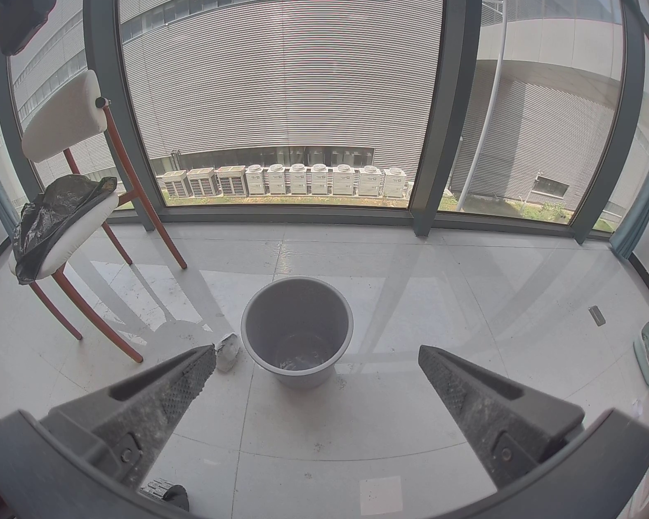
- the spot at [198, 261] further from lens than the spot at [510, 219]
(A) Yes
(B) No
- (B) No
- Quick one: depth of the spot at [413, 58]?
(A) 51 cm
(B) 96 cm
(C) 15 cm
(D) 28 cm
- (D) 28 cm
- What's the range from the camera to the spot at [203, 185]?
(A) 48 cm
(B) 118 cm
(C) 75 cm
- (A) 48 cm
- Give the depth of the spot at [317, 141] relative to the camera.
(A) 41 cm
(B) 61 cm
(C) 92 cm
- (A) 41 cm
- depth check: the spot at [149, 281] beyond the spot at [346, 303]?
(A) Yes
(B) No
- (A) Yes
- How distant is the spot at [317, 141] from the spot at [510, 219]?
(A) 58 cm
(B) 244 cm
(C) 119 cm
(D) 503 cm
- (A) 58 cm
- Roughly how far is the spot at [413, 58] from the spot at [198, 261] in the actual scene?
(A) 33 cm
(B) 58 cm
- (B) 58 cm
